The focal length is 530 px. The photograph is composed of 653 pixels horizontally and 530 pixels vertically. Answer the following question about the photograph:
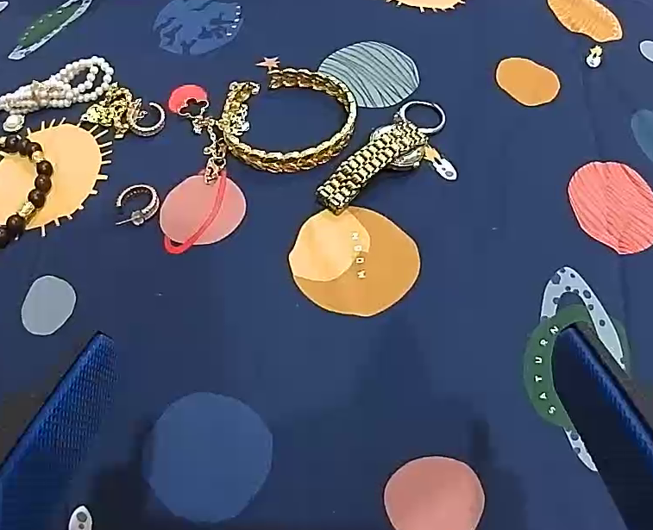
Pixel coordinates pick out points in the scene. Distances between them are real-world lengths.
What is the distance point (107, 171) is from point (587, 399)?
0.20 meters

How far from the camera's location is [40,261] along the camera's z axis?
0.19 metres

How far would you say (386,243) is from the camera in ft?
0.64

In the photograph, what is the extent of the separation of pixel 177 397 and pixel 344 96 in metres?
0.15

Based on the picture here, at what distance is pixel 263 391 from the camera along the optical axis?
0.554 feet

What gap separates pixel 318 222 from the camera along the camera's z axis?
0.20m

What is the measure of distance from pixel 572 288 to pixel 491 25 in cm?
16.4

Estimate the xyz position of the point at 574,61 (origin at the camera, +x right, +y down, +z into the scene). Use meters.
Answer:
(0.134, -0.106, 0.251)

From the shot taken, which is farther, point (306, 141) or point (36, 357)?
point (306, 141)

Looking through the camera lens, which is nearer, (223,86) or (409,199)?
(409,199)

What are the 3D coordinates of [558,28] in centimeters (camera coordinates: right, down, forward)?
(13.5, -13.3, 26.6)

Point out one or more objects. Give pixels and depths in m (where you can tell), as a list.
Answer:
- wide gold chain bangle (299, 123)
- gold link watch (378, 154): 0.204 m
- small hoop earring (138, 202)

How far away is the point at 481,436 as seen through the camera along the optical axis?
159 mm

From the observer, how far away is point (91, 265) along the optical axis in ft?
0.63

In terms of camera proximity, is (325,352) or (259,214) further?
(259,214)

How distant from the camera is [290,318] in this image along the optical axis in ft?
0.60

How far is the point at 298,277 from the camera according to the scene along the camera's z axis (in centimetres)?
19.0

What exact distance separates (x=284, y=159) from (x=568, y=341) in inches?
5.36
